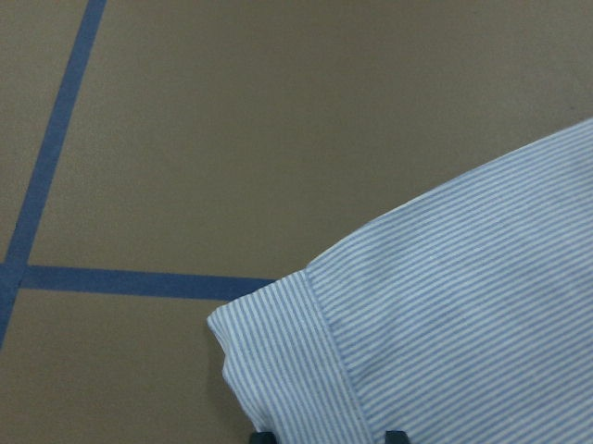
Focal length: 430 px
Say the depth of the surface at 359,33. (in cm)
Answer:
22.6 cm, roughly.
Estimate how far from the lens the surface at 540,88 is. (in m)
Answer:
Roughly 0.212 m from the viewpoint.
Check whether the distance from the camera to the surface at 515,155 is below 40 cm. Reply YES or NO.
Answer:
YES
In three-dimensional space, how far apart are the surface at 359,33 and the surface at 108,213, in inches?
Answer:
Somewhere around 6.0 in.
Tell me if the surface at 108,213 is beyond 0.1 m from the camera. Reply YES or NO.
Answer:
YES
